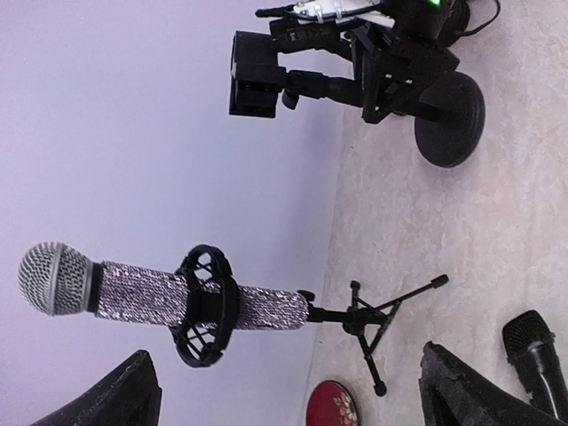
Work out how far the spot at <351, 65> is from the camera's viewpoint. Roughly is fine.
I'd say 72 cm.
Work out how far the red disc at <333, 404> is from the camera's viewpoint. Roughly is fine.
I'd say 46 cm.
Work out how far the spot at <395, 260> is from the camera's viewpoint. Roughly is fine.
I'd say 44 cm.
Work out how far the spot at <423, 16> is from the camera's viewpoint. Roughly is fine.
I'd say 19 cm.
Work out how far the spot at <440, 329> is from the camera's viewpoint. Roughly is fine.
I'd say 33 cm.
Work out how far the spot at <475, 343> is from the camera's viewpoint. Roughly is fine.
I'd say 28 cm.
